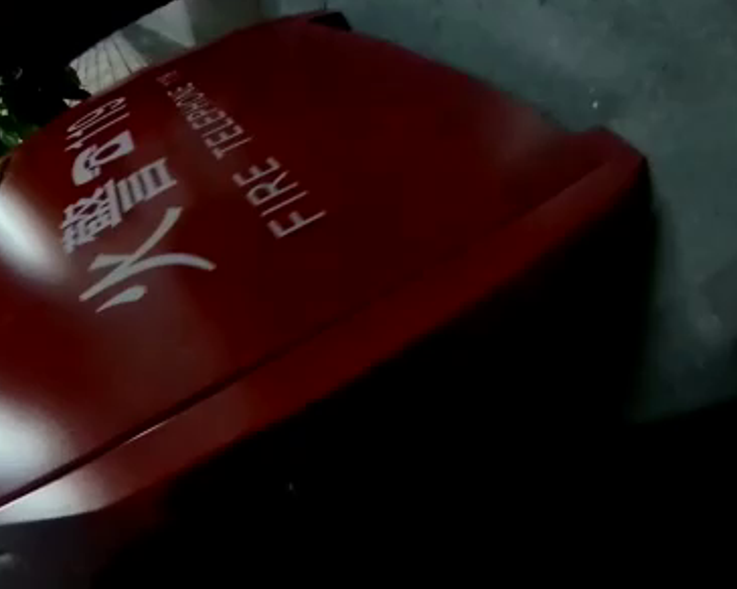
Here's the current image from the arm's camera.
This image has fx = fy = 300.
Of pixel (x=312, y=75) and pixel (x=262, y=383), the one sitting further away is pixel (x=312, y=75).
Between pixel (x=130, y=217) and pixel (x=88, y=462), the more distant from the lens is pixel (x=130, y=217).
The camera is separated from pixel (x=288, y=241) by 94 mm.
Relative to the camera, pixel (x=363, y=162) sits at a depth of 117 mm.
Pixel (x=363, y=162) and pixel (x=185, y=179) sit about 74 mm from each other.
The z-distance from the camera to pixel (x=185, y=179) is 111 mm.
